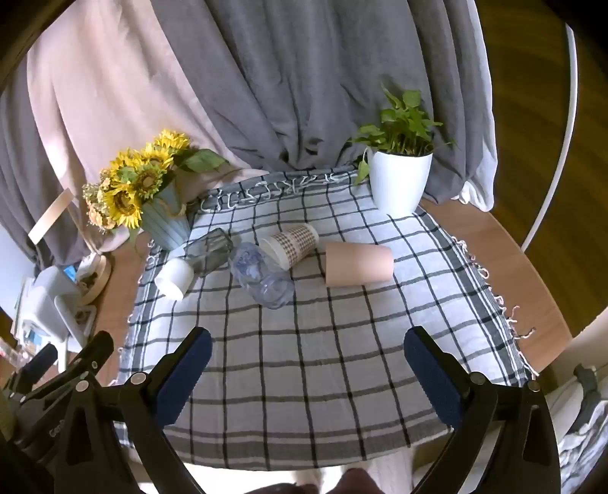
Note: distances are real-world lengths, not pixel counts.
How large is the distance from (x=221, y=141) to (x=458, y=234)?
65.0 centimetres

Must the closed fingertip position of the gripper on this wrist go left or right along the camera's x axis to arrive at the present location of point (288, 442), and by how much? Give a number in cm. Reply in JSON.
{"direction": "left", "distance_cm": 2.4}

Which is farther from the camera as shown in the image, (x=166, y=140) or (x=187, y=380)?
(x=166, y=140)

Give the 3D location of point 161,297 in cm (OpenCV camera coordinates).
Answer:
(-31.1, 7.9, 42.8)

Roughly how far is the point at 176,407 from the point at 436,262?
1.467 ft

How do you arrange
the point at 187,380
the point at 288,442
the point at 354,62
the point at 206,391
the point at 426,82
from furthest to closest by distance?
the point at 354,62 > the point at 426,82 > the point at 206,391 > the point at 288,442 > the point at 187,380

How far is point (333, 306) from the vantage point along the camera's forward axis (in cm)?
37.3

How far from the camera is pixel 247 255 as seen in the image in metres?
0.375

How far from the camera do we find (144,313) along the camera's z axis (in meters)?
0.406

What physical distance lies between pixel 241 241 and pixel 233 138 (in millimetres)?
298

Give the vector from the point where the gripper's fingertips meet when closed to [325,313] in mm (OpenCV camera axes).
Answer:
(29, 47, 237)

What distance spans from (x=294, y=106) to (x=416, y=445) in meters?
0.684

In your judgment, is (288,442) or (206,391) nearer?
(288,442)

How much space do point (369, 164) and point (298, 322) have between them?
0.343 m

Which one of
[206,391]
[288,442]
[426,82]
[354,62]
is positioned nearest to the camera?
[288,442]

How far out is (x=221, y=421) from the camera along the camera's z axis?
0.262 metres

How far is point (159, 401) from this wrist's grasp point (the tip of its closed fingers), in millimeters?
89

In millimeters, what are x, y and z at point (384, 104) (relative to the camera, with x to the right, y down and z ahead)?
(188, -377, 450)

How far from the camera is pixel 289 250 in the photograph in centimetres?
39.7

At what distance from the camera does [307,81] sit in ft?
1.267

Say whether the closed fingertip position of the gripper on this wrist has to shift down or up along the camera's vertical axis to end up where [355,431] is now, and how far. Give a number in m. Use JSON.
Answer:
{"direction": "down", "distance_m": 0.182}

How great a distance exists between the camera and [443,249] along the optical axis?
414mm

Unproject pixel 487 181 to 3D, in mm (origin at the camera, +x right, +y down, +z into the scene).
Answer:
(459, -203, 438)

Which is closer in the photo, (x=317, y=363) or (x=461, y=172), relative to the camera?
(x=317, y=363)

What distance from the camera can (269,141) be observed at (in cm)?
51.3

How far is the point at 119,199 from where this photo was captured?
33.8cm

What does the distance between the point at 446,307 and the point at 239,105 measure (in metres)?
0.574
